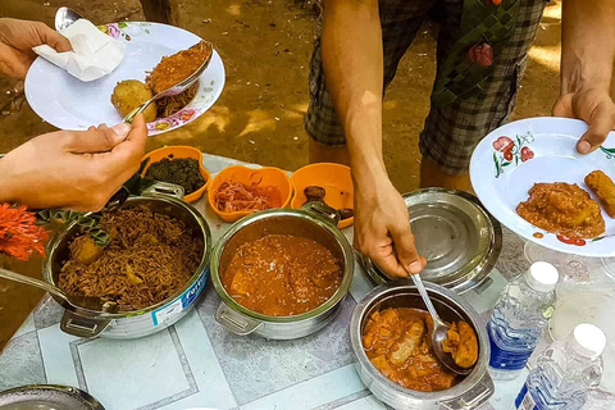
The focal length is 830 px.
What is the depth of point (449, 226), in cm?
124.4
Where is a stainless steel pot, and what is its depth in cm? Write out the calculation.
Pixel: (150, 313)
Edges: (62, 329), (208, 226)
Size in the image = sqrt((208 - 62)**2 + (329 - 226)**2) = 179 px
Actual size ~ 23.6 cm
Distance = focal length * actual size / size in the image = 830 * 23.6 / 179 = 109.4 cm
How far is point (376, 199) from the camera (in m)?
1.115
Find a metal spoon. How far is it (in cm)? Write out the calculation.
Pixel: (438, 331)
Edges: (415, 274), (456, 373)
Size in the image = sqrt((456 - 415)**2 + (373 - 274)**2) = 107 px
Actual size ~ 13.9 cm
Distance = focal length * actual size / size in the image = 830 * 13.9 / 107 = 107.8 cm
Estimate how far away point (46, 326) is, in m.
1.159
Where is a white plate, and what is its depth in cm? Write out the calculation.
Pixel: (136, 63)
Edges: (28, 99), (221, 60)
Size in the image = sqrt((221 - 28)**2 + (99 - 60)**2) = 197 px
Actual size ~ 28.6 cm
Distance = focal length * actual size / size in the image = 830 * 28.6 / 197 = 120.5 cm
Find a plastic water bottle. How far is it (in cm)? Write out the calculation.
Pixel: (520, 319)
Edges: (496, 379), (545, 262)
Size in the image = sqrt((545 - 496)**2 + (379 - 262)**2) = 127 px
Actual size ~ 16.2 cm
Distance = focal length * actual size / size in the image = 830 * 16.2 / 127 = 105.9 cm
